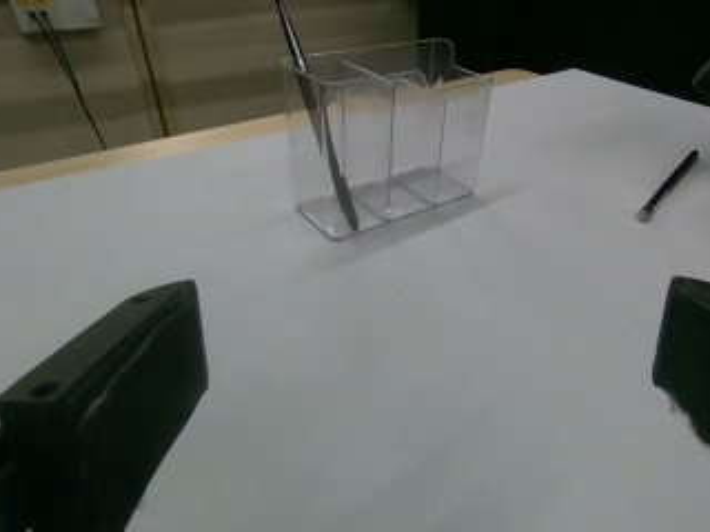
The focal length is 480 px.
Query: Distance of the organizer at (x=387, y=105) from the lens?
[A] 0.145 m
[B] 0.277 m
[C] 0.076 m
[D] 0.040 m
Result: B
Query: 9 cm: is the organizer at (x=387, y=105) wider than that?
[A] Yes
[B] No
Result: A
